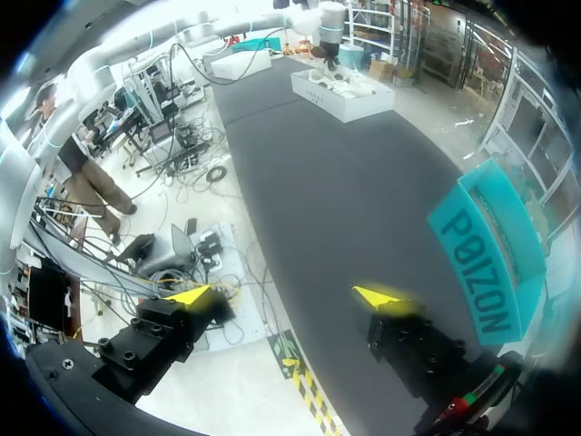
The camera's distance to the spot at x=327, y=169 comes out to 0.51 m.
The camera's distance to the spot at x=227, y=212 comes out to 1.40 m.
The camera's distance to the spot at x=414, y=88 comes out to 2.30 m.
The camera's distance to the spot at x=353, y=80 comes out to 0.64 m.
